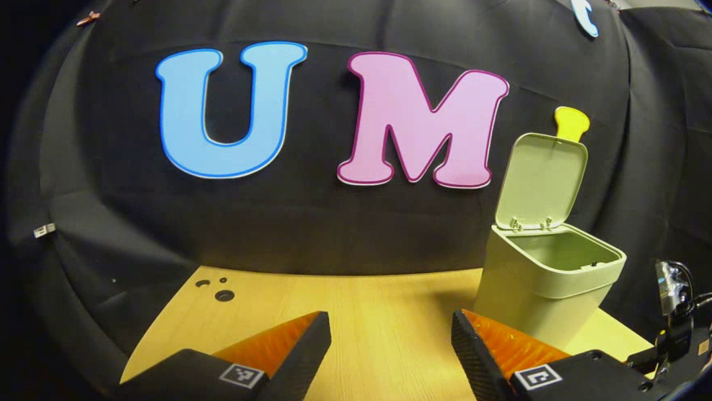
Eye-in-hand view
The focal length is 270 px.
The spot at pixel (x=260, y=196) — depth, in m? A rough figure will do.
0.52 m

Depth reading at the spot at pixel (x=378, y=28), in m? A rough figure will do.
0.41 m

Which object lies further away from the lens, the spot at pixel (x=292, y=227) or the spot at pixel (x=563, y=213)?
The spot at pixel (x=292, y=227)

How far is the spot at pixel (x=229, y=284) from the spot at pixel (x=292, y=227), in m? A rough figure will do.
0.26 m

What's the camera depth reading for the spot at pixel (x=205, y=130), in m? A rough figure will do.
0.43 m

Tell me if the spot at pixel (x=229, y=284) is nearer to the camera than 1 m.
Yes

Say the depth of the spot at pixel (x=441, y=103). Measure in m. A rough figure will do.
0.47 m

